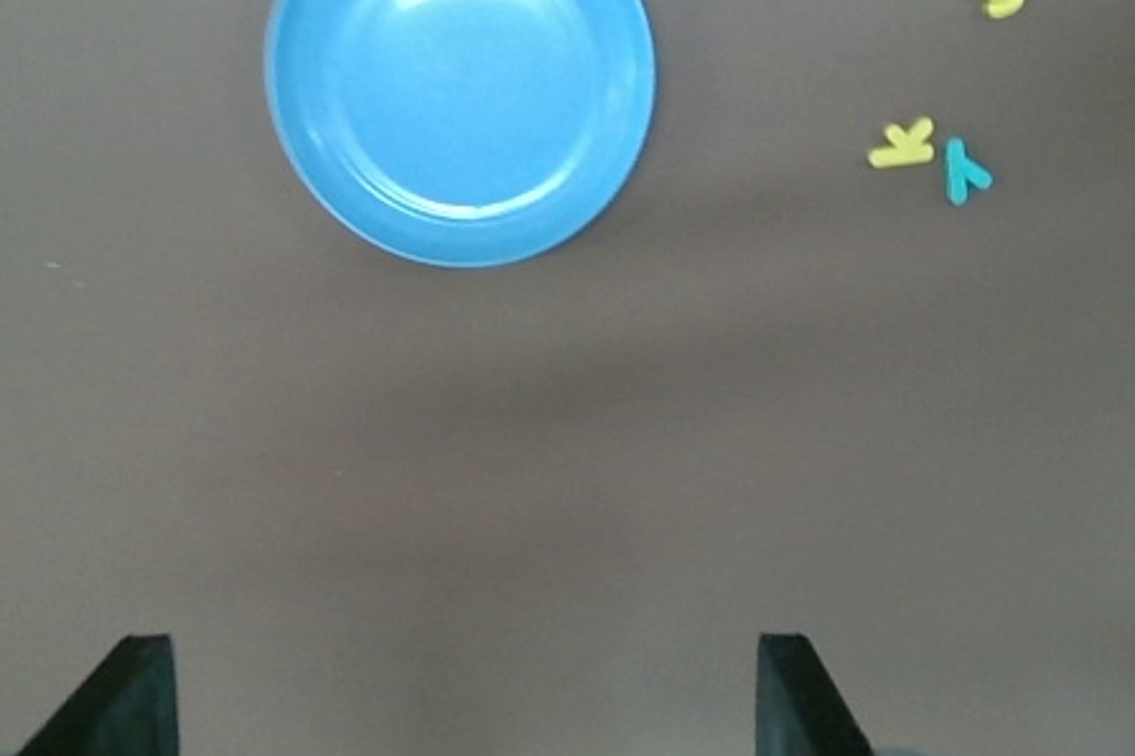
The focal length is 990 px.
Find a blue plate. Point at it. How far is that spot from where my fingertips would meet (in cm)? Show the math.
Where the fingertips would meet: at (470, 656), depth ≈ 16.4 cm
Blue plate: at (459, 54), depth ≈ 51.8 cm
Ahead = object depth - fingertip depth = 51.8 - 16.4 = 35.4 cm
Right of the fingertips ≈ -2.8 cm
Down from the fingertips ≈ -18.2 cm
Distance = √(ahead² + right² + down²) = √(35.4² + (-2.8)² + (-18.2)²) = 39.9 cm
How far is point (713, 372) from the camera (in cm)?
56.7
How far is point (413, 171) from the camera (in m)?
0.534
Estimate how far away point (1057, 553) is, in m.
0.591
